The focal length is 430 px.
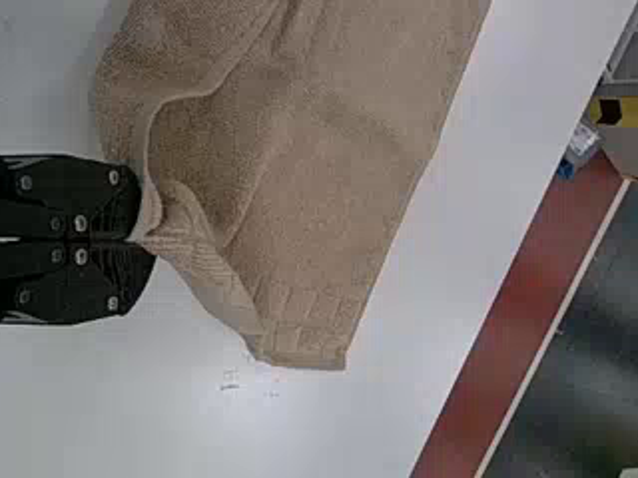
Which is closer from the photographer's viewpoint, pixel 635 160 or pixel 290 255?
pixel 290 255

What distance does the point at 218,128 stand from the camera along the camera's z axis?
27.0 centimetres

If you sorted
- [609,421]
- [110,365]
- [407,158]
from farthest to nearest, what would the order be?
1. [609,421]
2. [407,158]
3. [110,365]

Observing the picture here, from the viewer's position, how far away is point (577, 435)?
3.733m

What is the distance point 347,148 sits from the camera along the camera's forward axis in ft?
1.095

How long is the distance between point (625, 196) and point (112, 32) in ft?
10.886

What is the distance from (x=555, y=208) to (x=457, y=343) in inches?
81.73

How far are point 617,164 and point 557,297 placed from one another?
0.831 meters

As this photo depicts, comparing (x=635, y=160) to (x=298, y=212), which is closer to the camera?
(x=298, y=212)

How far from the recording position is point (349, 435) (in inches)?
17.76

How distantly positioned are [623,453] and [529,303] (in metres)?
3.797

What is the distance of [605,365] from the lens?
3.624m

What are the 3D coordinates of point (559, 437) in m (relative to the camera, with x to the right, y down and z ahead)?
(1.900, 1.573, 3.489)

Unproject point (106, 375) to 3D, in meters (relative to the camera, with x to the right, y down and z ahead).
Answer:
(-0.140, 0.090, 0.278)

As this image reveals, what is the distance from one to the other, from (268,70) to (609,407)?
192.76 inches

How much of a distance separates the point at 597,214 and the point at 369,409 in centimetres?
269.9

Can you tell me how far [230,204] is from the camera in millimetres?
282

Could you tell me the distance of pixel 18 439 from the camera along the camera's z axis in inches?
10.11

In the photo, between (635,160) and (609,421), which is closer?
(635,160)

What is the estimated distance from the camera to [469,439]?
2.530 meters

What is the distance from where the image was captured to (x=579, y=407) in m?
3.552

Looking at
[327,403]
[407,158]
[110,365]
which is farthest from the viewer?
[327,403]

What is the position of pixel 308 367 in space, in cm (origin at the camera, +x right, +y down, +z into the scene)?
(-1.0, 11.1, 37.6)
